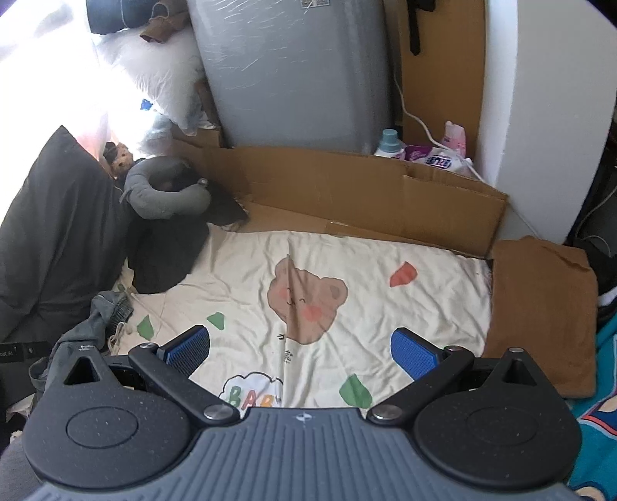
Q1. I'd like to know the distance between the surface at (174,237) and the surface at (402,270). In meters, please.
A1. My estimate is 0.625 m.

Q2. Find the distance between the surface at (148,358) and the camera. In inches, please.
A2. It's about 3.3 in away.

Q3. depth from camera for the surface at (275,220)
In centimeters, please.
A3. Maybe 83.9 cm.

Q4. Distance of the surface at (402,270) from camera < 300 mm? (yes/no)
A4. no

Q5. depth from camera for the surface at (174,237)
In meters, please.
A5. Its depth is about 0.759 m.

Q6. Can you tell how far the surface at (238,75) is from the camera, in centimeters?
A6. About 60.8 cm.

